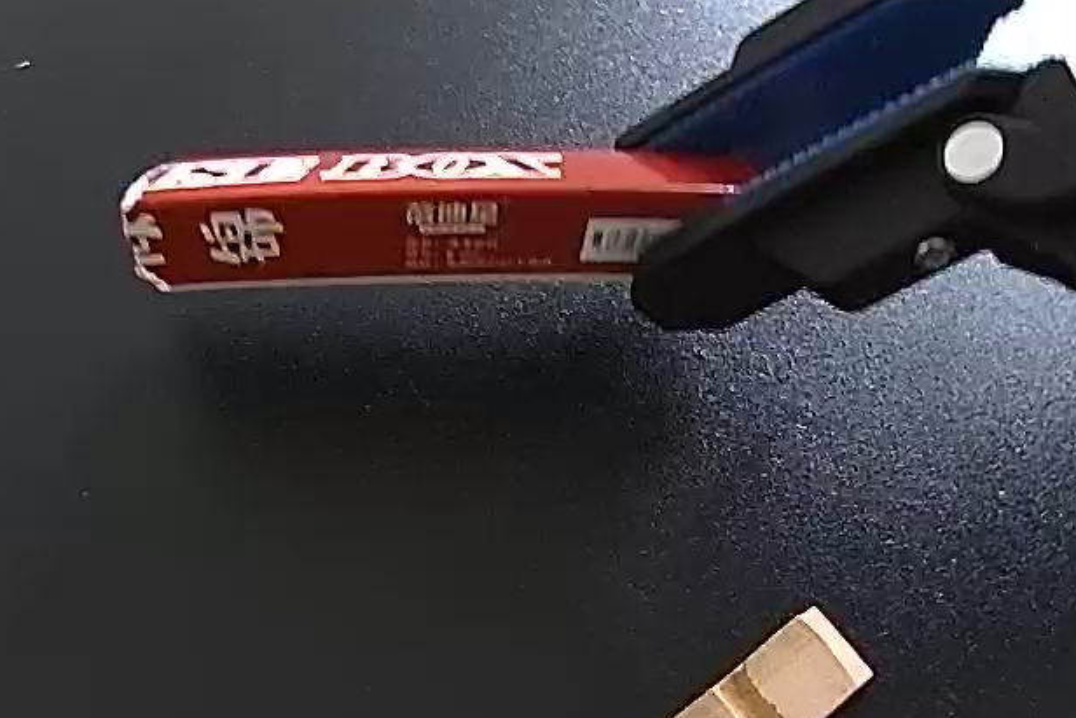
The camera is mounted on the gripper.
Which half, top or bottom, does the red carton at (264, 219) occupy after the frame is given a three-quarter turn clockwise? Bottom
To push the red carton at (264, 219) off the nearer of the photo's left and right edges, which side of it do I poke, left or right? Right
